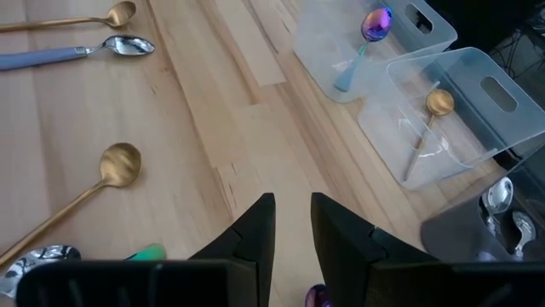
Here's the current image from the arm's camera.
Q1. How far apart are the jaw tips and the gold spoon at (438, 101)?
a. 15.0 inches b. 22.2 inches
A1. a. 15.0 inches

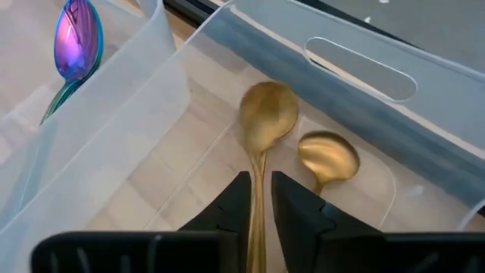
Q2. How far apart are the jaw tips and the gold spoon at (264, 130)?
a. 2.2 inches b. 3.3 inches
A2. a. 2.2 inches

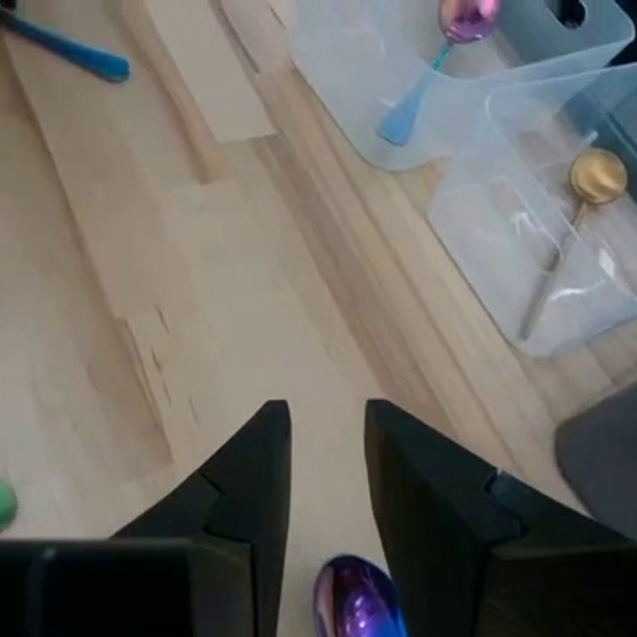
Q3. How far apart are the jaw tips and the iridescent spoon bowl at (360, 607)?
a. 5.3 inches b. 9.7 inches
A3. a. 5.3 inches

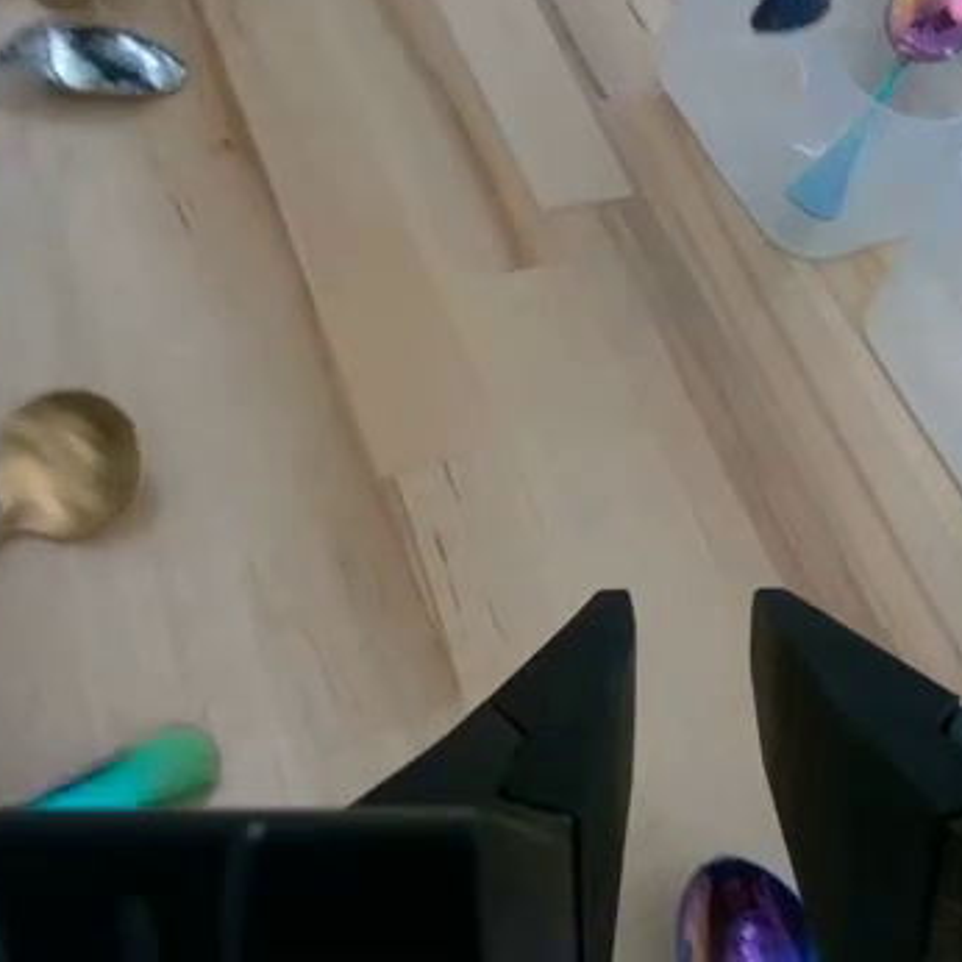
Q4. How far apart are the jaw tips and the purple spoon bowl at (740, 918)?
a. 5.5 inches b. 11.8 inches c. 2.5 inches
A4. a. 5.5 inches

